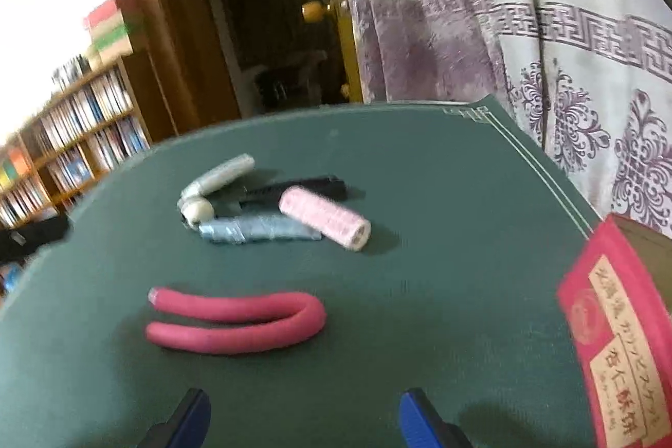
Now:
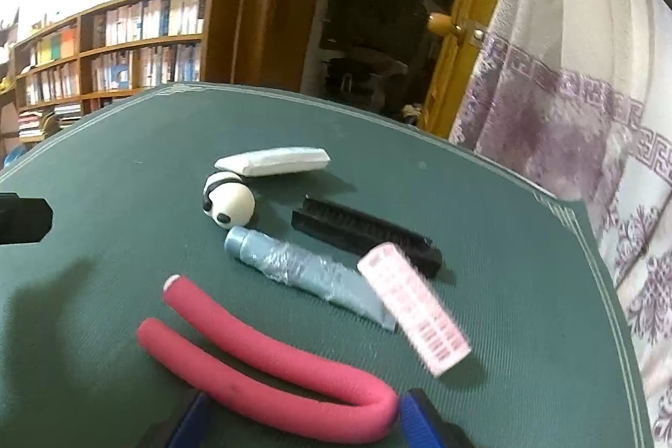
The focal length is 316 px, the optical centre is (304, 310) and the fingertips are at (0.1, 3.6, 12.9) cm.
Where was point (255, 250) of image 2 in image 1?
[220, 231]
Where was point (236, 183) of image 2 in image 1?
[197, 200]
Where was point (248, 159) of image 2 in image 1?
[198, 183]
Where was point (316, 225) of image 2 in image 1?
[255, 202]
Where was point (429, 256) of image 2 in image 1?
[331, 186]
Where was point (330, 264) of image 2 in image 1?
[266, 217]
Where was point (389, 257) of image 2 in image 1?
[298, 195]
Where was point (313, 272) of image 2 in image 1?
[258, 226]
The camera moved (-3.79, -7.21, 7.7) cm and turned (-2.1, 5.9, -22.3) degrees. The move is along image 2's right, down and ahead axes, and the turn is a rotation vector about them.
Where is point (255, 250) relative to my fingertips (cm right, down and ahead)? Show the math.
Same point in image 1: (220, 231)
Lens distortion: too large to triangulate
Depth by eye ≈ 17.2 cm
Right of the camera = (x − centre x) × depth / focal length = (255 − 304) × 17.2 / 316 = -2.7 cm
Down from the camera = (y − centre y) × depth / focal length = (250 − 310) × 17.2 / 316 = -3.3 cm
From the fingertips = (right, down, depth) − fingertips = (-2.7, -3.3, 17.2) − (0.1, 3.6, 12.9) = (-2.8, -6.9, 4.3) cm
Between the fingers? no
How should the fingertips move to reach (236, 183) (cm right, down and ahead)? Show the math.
Same point in image 1: (197, 200)
Lens distortion: too large to triangulate
Depth by eye ≈ 19.3 cm
Right of the camera ≈ -4.5 cm
Down from the camera ≈ -8.3 cm
From the fingertips = (right, down, depth) − fingertips = (-4.5, -8.3, 19.3) − (0.1, 3.6, 12.9) = (-4.6, -11.9, 6.4) cm
Between the fingers? no
